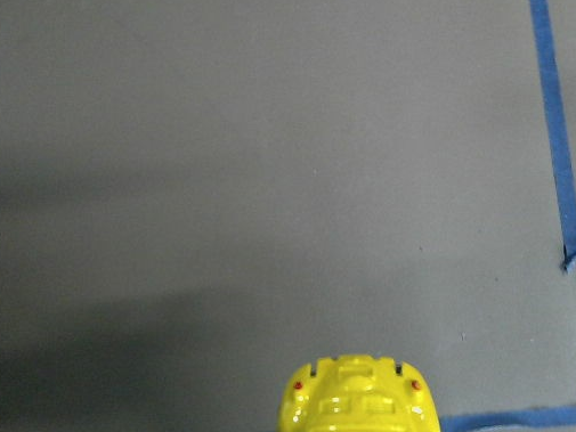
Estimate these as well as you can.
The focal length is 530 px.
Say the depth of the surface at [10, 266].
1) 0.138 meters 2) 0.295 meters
2
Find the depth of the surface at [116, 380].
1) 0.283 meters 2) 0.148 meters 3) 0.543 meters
1
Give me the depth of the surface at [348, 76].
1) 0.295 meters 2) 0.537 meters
1
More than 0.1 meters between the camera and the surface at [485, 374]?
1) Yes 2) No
1
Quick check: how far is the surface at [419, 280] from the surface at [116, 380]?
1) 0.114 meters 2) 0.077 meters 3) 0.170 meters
3
